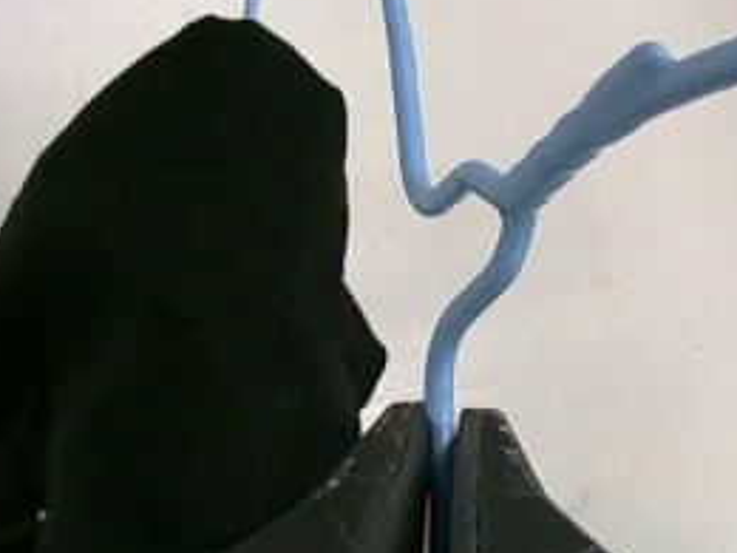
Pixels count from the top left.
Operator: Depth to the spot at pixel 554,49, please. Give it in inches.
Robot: ~27.2 inches
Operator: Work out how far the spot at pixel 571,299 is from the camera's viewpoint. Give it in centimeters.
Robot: ~62.5 centimeters
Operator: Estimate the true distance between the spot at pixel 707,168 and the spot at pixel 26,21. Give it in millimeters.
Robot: ~409 millimeters
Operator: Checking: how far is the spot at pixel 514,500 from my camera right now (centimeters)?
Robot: ~10.5 centimeters
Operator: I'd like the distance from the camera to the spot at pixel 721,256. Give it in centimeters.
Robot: ~67.5 centimeters
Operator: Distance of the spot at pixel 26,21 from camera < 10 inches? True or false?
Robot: False
